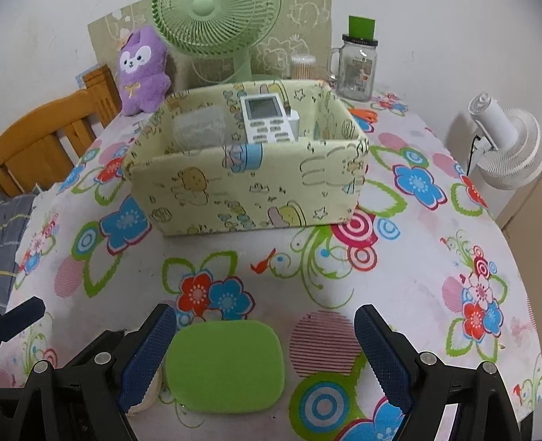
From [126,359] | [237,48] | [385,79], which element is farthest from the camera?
[385,79]

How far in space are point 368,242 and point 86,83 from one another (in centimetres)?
72.6

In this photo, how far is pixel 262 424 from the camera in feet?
0.426

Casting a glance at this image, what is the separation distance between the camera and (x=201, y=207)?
20.4 cm

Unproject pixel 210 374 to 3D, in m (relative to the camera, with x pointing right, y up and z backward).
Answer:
(-0.044, -0.112, -0.149)

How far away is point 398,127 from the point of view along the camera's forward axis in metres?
0.379

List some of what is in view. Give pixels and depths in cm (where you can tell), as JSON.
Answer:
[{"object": "swab pot", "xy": [303, 65], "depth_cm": 44.7}, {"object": "purple plush", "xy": [141, 69], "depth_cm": 40.3}, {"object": "yellow patterned box", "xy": [247, 190], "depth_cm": 19.0}, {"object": "flat green case", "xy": [225, 368], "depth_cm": 15.3}, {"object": "white fan", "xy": [504, 139]}, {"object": "green desk fan", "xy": [215, 12]}]

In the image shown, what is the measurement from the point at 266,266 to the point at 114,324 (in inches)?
6.18

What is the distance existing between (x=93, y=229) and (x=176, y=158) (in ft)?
0.640

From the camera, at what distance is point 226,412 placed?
0.132 m

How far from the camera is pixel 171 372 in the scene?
150mm

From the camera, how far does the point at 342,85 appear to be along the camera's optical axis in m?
0.436

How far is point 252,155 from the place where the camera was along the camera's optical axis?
6.50 inches

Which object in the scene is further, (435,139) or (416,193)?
(435,139)

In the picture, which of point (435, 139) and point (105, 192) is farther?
point (435, 139)

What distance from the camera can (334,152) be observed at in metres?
0.168

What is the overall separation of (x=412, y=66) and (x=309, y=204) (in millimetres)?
609

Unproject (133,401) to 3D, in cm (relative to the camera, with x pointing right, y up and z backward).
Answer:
(-4.6, -6.0, -5.5)
